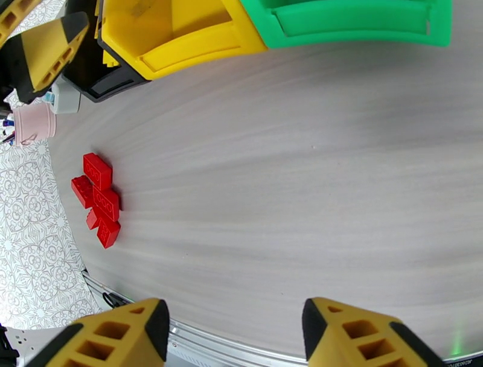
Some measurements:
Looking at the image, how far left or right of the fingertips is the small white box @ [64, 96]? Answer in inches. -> left 11.6 inches
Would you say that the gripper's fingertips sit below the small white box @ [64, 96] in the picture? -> yes
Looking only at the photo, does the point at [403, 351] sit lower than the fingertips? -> yes
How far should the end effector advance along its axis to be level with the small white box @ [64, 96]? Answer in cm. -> around 29.8 centimetres
